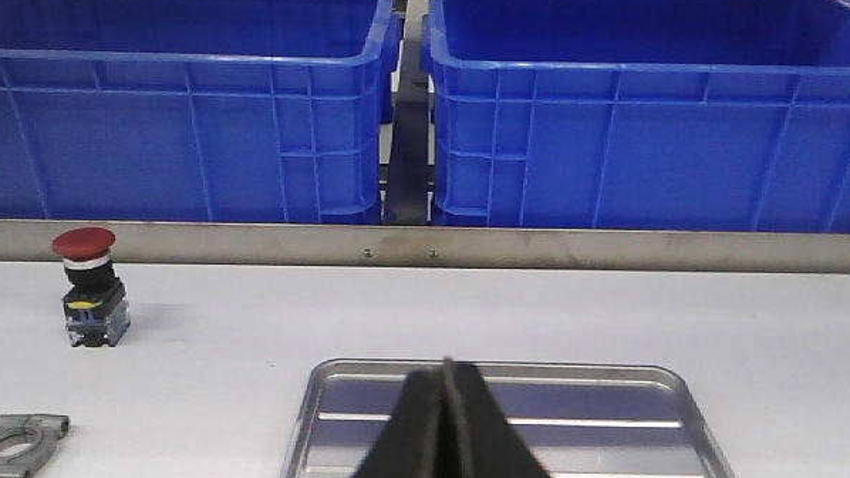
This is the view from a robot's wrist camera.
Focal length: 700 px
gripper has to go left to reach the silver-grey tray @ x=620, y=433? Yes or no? no
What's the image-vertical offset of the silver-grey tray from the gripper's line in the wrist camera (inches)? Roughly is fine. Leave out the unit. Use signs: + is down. +7
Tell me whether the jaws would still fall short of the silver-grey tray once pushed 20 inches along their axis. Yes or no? no
